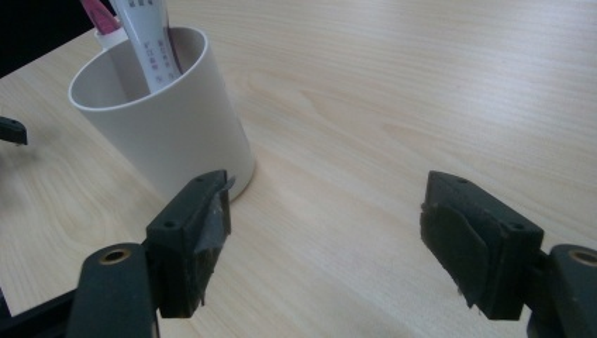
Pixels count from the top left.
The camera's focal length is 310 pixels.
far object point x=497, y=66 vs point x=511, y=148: Point x=497, y=66
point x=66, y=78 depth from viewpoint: 395 mm
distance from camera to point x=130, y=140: 153 mm
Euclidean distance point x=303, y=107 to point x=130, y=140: 146 mm
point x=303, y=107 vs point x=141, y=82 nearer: Point x=141, y=82
